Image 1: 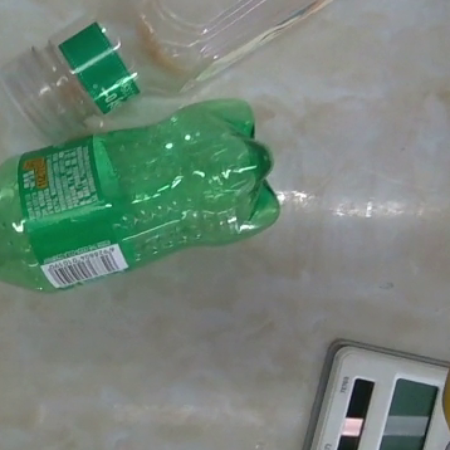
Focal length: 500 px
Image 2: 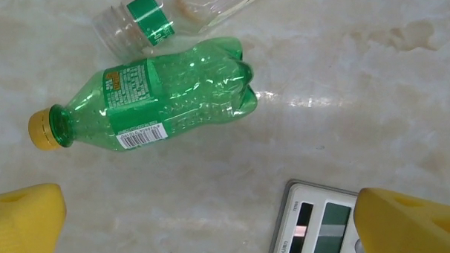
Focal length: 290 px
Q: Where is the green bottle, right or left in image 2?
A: left
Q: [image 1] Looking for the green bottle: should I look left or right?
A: left
